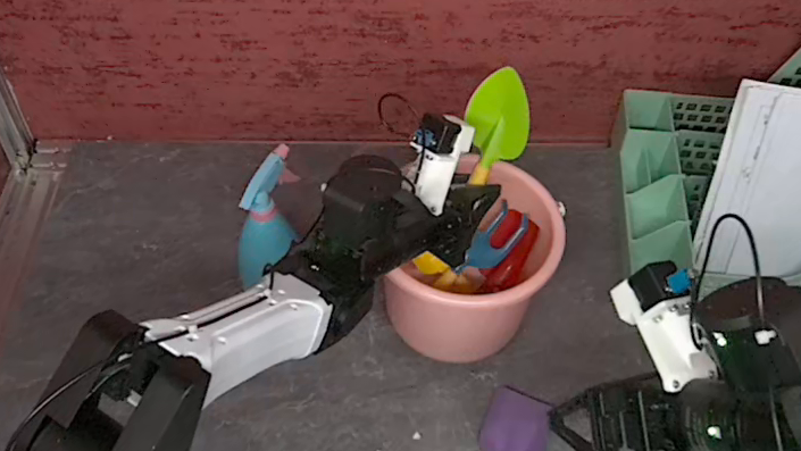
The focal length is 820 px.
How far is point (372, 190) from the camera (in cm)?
70.4
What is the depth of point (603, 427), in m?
0.584
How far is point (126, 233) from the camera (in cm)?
113.1
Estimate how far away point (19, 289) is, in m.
1.092
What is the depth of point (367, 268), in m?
0.757
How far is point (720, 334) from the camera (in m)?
0.505
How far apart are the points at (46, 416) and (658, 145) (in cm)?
90.7
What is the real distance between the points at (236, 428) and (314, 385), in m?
0.103
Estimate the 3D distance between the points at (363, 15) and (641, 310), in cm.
62.3
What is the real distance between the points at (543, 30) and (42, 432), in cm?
82.2
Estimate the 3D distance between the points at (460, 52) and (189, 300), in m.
0.494
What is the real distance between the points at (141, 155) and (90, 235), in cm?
15.3
